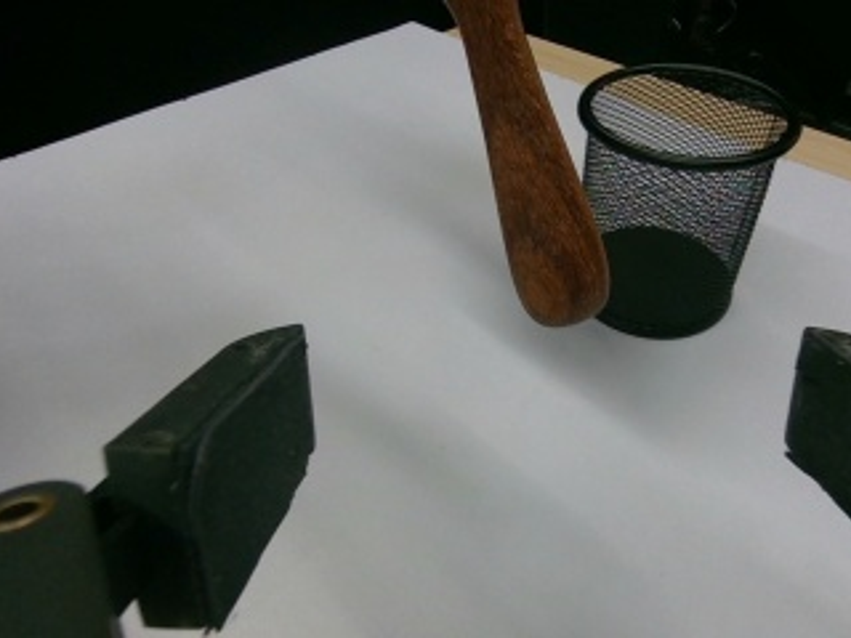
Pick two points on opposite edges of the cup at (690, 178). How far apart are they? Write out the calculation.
Real size ≈ 12.3 cm
Opposite edges: (690, 67), (690, 333)
Size in the image = 333 - 67 = 266 px
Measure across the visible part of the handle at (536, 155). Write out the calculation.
Real size ≈ 2.1 cm
Opposite edges: (491, 166), (564, 149)
Size in the image = √((564 - 491)² + (166 - 149)²) = 75 px
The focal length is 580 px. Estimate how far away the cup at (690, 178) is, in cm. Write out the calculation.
Distance = focal length × real size / size in the image = 580 × 12.3 / 266 = 26.8 cm
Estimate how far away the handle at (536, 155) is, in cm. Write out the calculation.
Distance = focal length × real size / size in the image = 580 × 2.1 / 75 = 16.2 cm
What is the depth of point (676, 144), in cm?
28.9
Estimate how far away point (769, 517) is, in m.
0.216
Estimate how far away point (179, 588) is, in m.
0.062
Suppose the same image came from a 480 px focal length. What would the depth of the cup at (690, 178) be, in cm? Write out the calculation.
Distance = focal length × real size / size in the image = 480 × 12.3 / 266 = 22.2 cm
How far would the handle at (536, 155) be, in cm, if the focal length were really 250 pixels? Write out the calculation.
Distance = focal length × real size / size in the image = 250 × 2.1 / 75 = 7.0 cm
